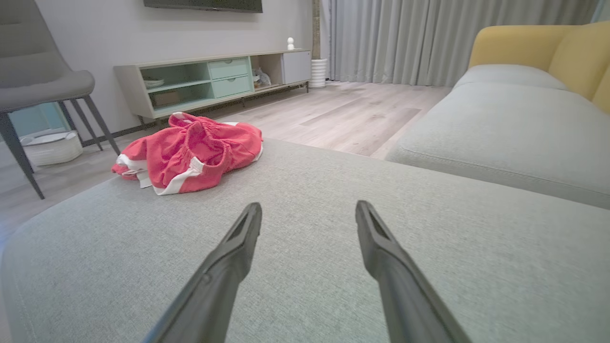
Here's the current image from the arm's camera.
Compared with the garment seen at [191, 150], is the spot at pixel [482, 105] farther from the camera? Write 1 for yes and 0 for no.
1

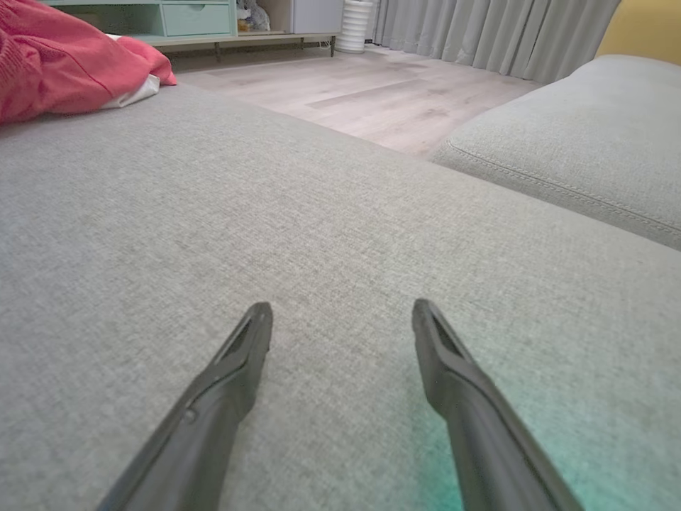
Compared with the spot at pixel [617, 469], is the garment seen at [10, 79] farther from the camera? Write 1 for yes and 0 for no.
1

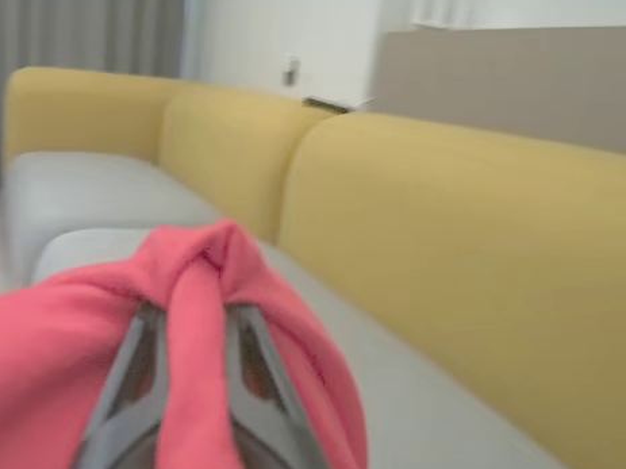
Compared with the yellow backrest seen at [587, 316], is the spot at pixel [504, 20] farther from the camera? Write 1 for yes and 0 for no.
1

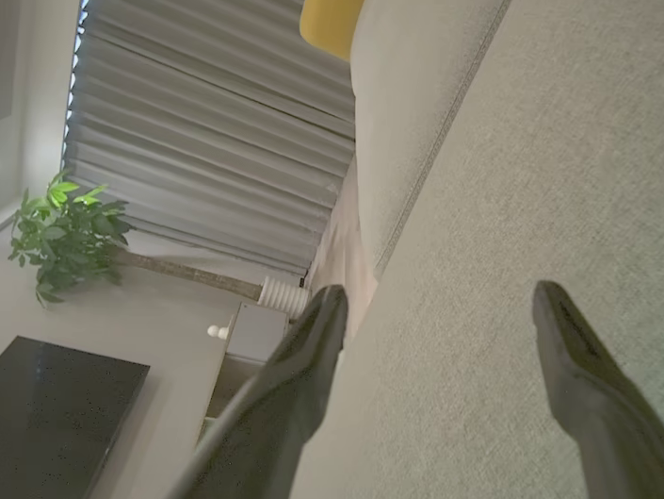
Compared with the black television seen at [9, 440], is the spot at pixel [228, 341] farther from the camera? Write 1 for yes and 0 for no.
1

